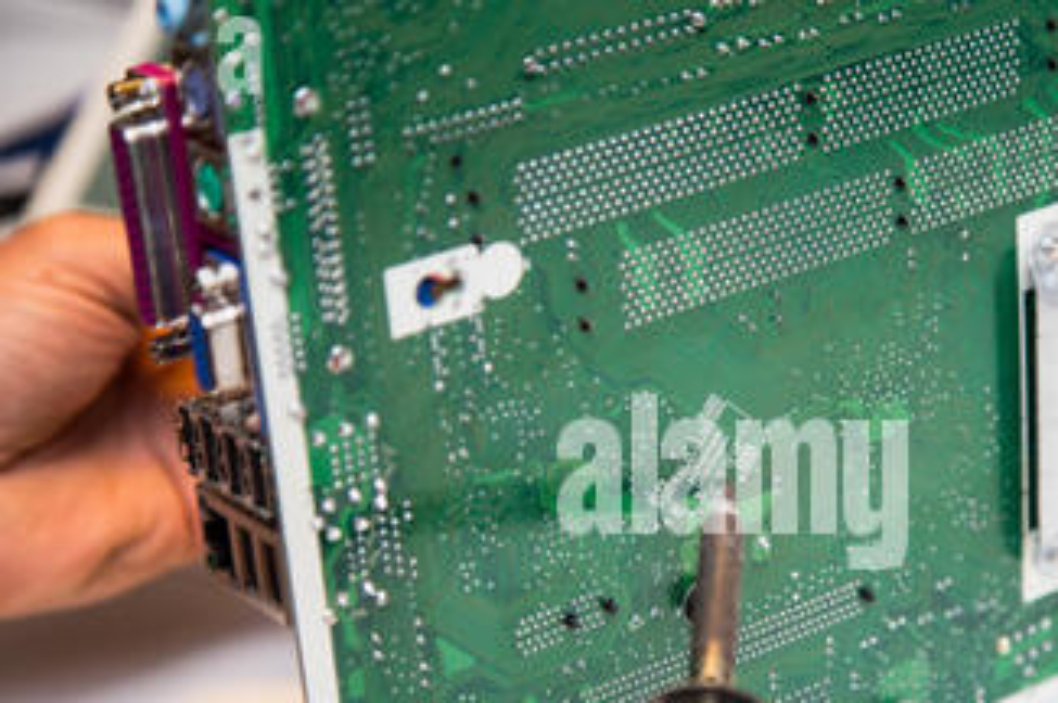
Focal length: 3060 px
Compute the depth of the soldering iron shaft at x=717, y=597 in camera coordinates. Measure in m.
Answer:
It's roughly 0.544 m from the lens.
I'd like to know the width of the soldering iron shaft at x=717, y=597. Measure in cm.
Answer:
Around 0.8 cm, I'd say.
